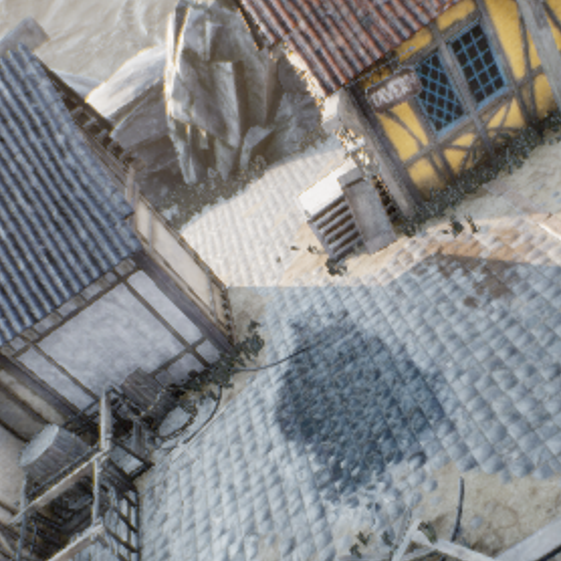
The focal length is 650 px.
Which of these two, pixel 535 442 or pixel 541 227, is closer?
pixel 535 442

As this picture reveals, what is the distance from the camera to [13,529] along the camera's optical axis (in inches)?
418

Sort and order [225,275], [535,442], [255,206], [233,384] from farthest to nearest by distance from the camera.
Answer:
[255,206] > [225,275] > [233,384] > [535,442]

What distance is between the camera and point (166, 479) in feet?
35.2

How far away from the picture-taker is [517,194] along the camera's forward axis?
10884mm

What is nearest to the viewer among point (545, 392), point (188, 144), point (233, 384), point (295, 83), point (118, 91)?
point (545, 392)

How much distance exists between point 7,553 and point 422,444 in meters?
6.76

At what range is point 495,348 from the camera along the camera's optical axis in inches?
331

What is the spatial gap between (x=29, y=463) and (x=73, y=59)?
46.4m

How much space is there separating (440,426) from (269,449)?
2.94 metres

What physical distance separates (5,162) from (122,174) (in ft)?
9.26

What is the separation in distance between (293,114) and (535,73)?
9157mm

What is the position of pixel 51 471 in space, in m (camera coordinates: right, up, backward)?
(-3.85, -3.32, -11.34)

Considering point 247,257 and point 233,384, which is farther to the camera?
point 247,257

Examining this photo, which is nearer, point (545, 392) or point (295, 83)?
point (545, 392)

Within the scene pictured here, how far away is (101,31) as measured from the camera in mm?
54598

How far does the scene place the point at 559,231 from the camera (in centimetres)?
945

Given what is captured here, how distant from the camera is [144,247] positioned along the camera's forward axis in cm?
1153

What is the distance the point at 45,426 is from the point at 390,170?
25.4 feet

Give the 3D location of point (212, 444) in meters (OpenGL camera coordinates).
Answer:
(-1.08, -2.77, -10.73)

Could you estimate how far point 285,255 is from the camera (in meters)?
14.6

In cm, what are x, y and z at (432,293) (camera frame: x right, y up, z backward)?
(248, -23, -1022)

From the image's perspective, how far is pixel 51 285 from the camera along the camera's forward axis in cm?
1074
